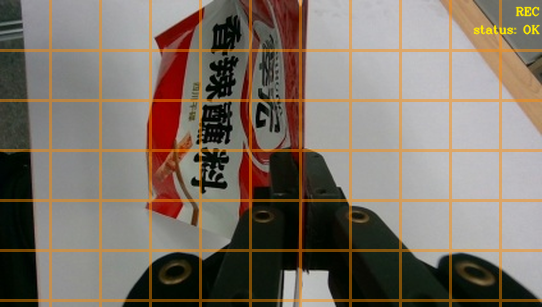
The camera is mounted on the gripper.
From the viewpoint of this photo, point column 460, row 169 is 28.0 cm away.
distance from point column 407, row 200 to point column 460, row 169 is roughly 7.4 cm
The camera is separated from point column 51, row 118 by 24.8 cm.
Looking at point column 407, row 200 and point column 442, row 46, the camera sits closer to point column 407, row 200.
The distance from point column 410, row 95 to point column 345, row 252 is 29.7 cm.
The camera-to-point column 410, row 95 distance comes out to 31.0 cm.
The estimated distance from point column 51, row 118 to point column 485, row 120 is 44.1 cm.
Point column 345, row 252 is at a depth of 6.3 cm.
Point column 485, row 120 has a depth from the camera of 30.8 cm.
